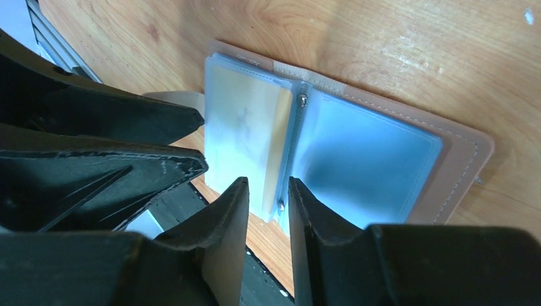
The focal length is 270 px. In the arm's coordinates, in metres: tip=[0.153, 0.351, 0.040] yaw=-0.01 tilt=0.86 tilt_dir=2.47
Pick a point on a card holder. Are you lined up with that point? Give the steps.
Card holder: at (386, 159)
Spot straight below the gripper: (277, 173)
Offset right in the image: about 0.059 m
Offset up in the image: about 0.026 m
Image right, in the arm's axes = (cos(yaw), sin(yaw)) = (cos(-0.01), sin(-0.01)) = (1.000, -0.010)
Image up, in the arm's axes = (-sin(yaw), cos(yaw)) = (0.010, 1.000)
Move = offset right * image right + offset up * image up = 0.059 * (1.000, -0.010) + 0.026 * (0.010, 1.000) = (0.059, 0.025) m
Goal = tip + move = (0.153, 0.351) + (0.059, 0.025) = (0.212, 0.376) m
Distance to move = sqrt(0.059^2 + 0.025^2) = 0.064 m
Lined up (within 0.02 m)? 0.064 >= 0.02, so no
